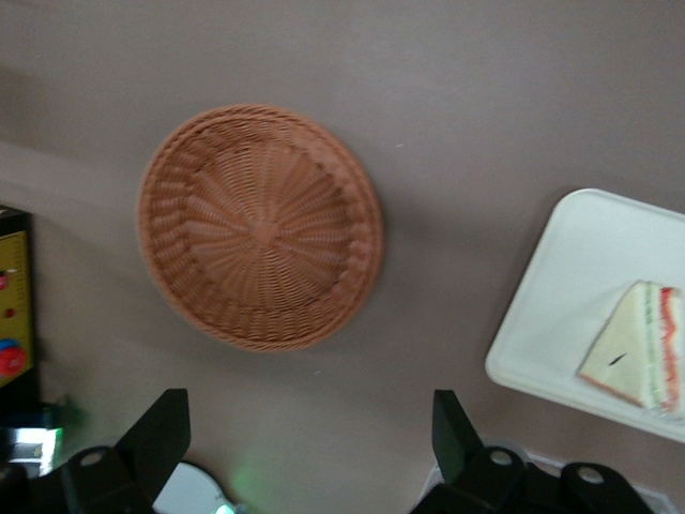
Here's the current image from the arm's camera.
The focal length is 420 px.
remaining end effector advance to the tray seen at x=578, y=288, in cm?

Approximately 32.8 centimeters.

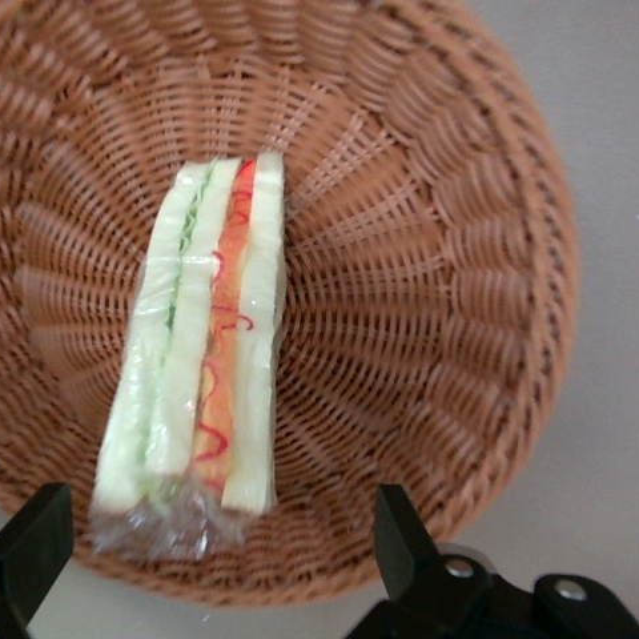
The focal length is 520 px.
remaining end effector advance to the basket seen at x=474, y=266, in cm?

Approximately 6.8 centimeters.

